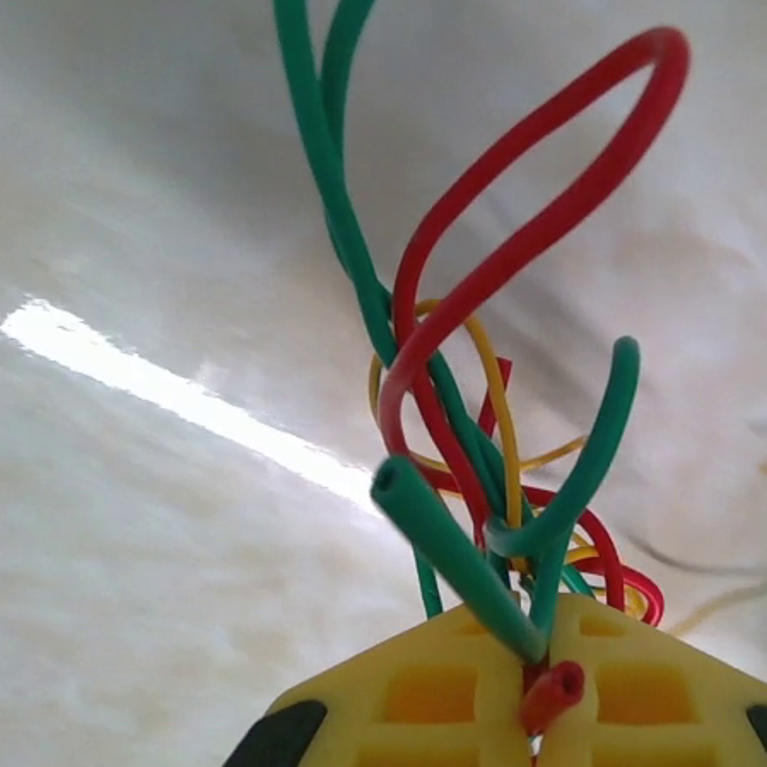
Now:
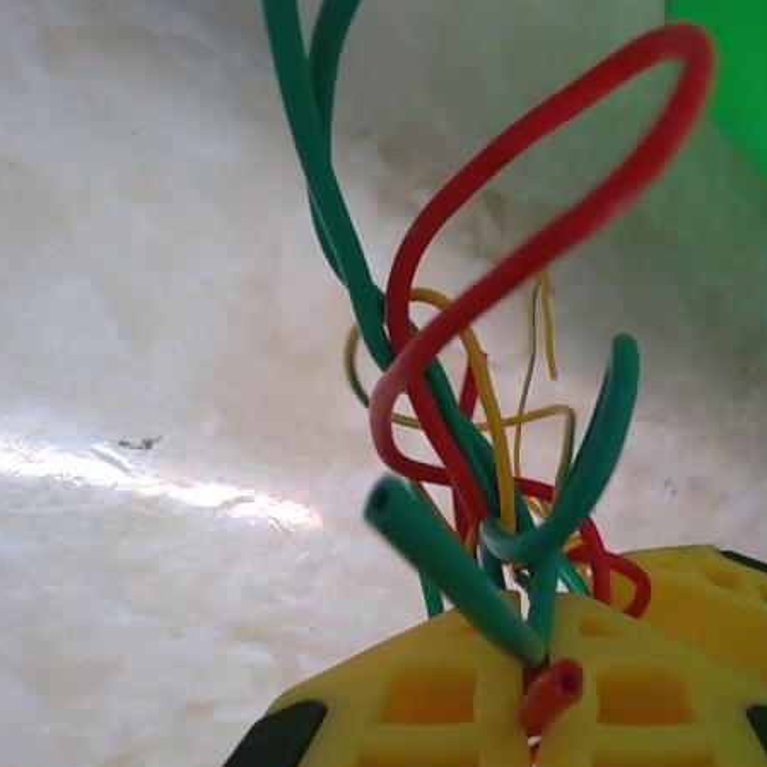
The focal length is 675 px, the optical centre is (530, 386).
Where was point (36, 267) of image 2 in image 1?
[524, 438]
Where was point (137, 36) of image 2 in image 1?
[695, 246]
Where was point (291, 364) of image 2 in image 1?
[677, 543]
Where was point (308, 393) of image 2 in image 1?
[678, 570]
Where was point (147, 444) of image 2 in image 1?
hidden
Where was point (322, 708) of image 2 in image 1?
on the gripper
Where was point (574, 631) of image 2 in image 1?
on the gripper
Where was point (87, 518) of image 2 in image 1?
hidden
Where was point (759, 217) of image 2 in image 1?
out of view
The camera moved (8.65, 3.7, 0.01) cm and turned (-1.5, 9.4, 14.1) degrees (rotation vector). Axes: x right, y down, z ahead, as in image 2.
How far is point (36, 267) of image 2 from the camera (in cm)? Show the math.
In image 1: (524, 438)
Lens distortion: small
Without the rotation = (524, 438) rotated by (1.5, -9.4, -14.1) degrees = (424, 435)
Disparity in x = 424 - 36 = 388 px
Pixels from centre = 424 - 530 = -106 px
Depth = (focal length · move right - pixels from centre · move ahead) / disparity = (675 · 8.65 - (-106) · 0.01) / 388 = (5838.75 - (-1.06)) / 388 = 5839.81 / 388 = 15.1 cm
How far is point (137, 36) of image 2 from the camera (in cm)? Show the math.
In image 1: (695, 246)
Lens distortion: small
Without the rotation = (695, 246) rotated by (1.5, -9.4, -14.1) degrees = (543, 209)
Disparity in x = 543 - 137 = 406 px
Pixels from centre = 543 - 530 = 13 px
Depth = (focal length · move right - pixels from centre · move ahead) / disparity = (675 · 8.65 - 13 · 0.01) / 406 = (5838.75 - 0.13) / 406 = 5838.62 / 406 = 14.4 cm
